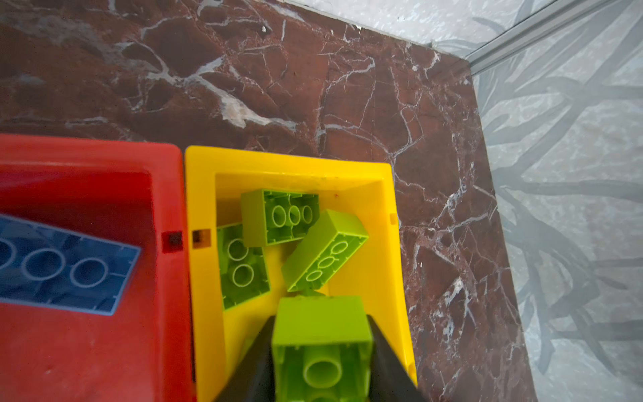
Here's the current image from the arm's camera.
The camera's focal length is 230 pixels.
Question: Does the blue lego located at (65, 270) appear somewhere other than right of the photo's centre?
Answer: Yes.

Question: Judged from the camera's view, is the sentence 'the blue lego located at (65, 270) is not on the gripper's left' true or false?
Answer: False.

Question: Would moving the gripper right in the camera's view bring it closer to the small lime green lego located at (242, 263)?
Answer: No.

